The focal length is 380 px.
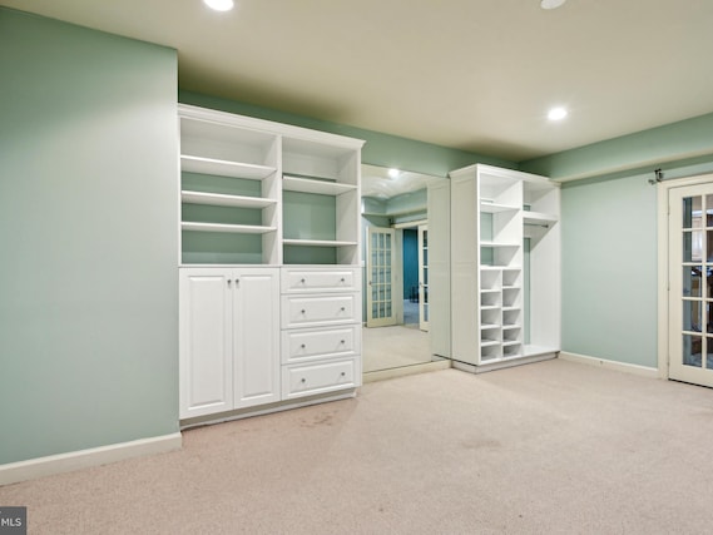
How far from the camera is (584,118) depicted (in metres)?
3.72

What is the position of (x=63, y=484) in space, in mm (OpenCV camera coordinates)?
(-1563, 1154, 1963)

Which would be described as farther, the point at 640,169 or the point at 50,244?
the point at 640,169

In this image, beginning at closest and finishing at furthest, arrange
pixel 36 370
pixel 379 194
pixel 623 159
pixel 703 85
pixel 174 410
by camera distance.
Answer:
pixel 36 370 < pixel 174 410 < pixel 703 85 < pixel 623 159 < pixel 379 194

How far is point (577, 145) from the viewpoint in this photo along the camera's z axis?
179 inches

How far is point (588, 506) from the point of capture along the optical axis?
6.14ft

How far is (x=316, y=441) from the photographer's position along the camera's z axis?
2512 millimetres

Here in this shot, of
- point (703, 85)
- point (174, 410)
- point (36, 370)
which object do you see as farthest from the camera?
point (703, 85)

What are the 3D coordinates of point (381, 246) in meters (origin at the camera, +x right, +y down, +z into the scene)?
(0.50, -0.43, 7.74)

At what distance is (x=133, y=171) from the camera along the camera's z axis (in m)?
2.29

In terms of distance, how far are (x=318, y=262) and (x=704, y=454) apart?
2.98 meters

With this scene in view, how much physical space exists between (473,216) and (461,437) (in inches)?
95.5

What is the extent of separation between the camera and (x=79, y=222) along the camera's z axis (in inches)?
84.2

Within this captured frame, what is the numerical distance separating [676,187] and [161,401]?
5069 millimetres

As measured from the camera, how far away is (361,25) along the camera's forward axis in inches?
88.5

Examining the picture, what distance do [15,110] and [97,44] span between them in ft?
1.99

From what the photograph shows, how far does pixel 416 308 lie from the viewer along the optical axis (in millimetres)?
10296

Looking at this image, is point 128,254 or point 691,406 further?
point 691,406

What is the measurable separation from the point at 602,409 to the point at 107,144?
4109 mm

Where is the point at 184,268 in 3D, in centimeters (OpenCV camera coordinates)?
(-117, 1, 254)

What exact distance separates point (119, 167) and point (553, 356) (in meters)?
5.08

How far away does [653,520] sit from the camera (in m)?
1.78

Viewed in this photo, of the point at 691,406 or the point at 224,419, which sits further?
the point at 691,406
